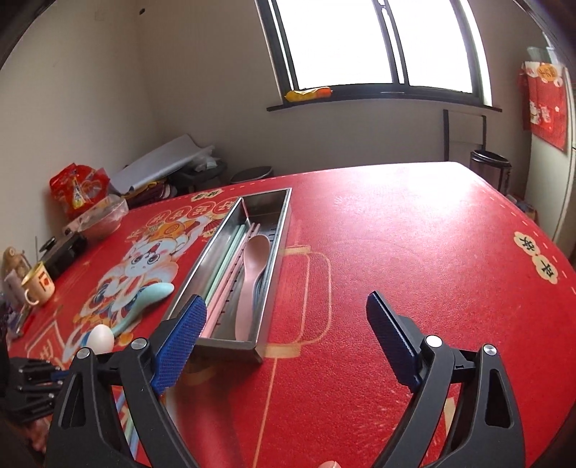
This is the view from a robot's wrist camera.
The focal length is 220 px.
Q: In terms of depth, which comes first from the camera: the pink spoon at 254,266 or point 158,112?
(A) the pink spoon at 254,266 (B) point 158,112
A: (A)
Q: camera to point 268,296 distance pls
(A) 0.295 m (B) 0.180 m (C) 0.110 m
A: (B)
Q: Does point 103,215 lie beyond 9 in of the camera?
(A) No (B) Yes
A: (B)
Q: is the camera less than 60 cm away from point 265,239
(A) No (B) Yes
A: (B)
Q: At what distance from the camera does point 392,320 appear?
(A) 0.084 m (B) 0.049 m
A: (A)
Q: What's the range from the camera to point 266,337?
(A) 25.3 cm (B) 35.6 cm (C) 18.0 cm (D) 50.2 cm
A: (C)
